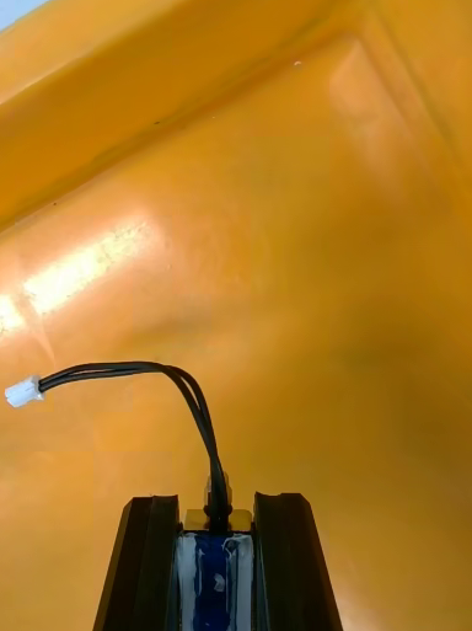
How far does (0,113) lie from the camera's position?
104 millimetres

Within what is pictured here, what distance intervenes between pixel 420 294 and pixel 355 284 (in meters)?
0.023

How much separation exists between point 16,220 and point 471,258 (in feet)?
0.529

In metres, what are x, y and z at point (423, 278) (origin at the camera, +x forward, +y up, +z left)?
(0.171, 0.013, -0.066)

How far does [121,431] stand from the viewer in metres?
0.178

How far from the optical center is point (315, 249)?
17.0 centimetres

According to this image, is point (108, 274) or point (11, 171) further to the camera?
point (108, 274)

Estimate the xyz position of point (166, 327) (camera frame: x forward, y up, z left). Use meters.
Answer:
(0.174, -0.004, 0.025)

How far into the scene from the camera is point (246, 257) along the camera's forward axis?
0.171 meters

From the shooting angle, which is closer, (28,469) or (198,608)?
(198,608)

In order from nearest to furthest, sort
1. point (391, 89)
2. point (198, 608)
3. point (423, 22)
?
1. point (198, 608)
2. point (423, 22)
3. point (391, 89)

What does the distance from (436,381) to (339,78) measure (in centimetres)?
11.2

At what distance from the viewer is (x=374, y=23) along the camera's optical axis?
0.492 ft

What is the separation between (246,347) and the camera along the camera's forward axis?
0.175 m

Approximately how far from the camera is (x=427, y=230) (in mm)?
169

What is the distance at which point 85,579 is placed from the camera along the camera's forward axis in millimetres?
185

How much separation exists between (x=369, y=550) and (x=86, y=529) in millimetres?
105
